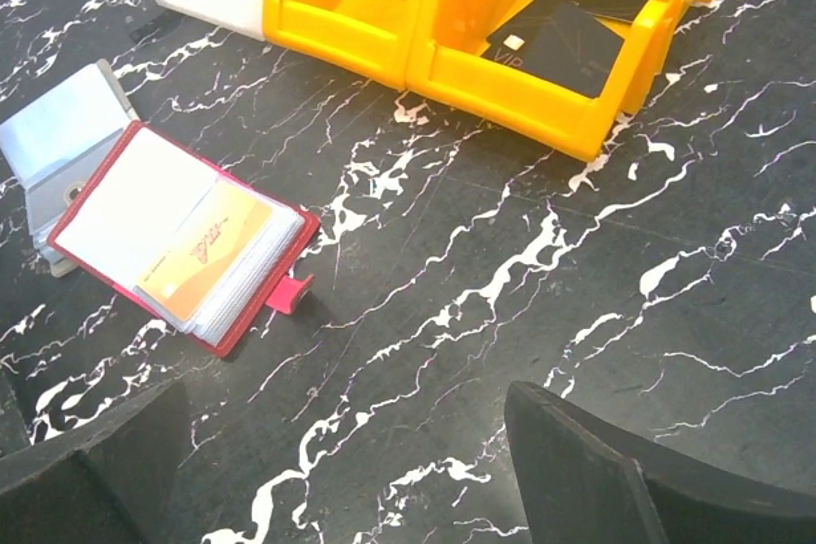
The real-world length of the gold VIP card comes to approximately 0.09 m.
